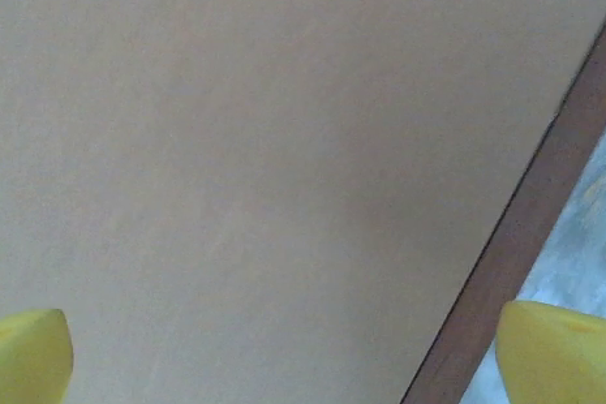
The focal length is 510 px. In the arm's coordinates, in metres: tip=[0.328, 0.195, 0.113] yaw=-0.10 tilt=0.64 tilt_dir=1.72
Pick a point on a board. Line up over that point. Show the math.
Board: at (250, 85)
Spot straight below the gripper: (331, 278)
Offset right in the image ≈ -0.029 m
Offset up in the image ≈ 0.075 m
Image right, in the arm's axes = (cos(yaw), sin(yaw)) = (cos(-0.10), sin(-0.10)) = (0.995, -0.100)
Image up, in the arm's axes = (-sin(yaw), cos(yaw)) = (0.100, 0.995)
Move = offset right * image right + offset up * image up = -0.029 * (0.995, -0.100) + 0.075 * (0.100, 0.995) = (-0.021, 0.078) m
Target = tip + move = (0.328, 0.195) + (-0.021, 0.078) = (0.307, 0.273) m
Length of the move = sqrt((-0.021)^2 + 0.078^2) = 0.081 m
Lined up already (within 0.02 m)? 0.081 >= 0.02, so no
